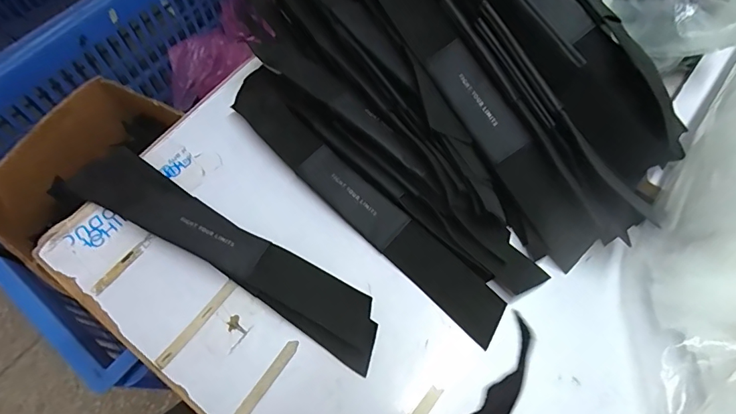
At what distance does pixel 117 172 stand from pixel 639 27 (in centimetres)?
48.5

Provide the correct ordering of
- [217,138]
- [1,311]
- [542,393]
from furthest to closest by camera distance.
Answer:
[1,311] > [217,138] > [542,393]

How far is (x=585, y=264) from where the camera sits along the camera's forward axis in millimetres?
369

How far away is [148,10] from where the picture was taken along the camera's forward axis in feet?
3.319

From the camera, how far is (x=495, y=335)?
0.341 meters

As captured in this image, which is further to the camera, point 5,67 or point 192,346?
point 5,67

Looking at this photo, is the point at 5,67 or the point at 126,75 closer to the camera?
the point at 5,67

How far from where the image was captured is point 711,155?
317 mm

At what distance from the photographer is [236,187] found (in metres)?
0.406

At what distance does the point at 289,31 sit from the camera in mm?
438

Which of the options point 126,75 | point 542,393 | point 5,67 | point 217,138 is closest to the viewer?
point 542,393

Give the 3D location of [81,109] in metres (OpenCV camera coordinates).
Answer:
(-0.520, -0.177, 0.810)

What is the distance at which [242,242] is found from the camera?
363 millimetres

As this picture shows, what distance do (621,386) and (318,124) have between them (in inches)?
12.56

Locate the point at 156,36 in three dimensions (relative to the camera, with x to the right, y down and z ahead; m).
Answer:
(-0.504, -0.407, 1.065)

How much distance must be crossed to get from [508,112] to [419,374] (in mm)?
216

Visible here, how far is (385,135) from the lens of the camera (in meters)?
0.381

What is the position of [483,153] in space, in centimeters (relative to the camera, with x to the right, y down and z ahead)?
(9.4, -4.4, 36.2)

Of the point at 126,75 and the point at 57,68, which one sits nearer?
the point at 57,68

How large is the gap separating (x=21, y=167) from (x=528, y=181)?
33.12 inches

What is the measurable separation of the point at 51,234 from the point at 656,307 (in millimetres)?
496

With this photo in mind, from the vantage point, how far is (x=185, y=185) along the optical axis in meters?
0.406

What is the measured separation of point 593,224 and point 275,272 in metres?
0.259
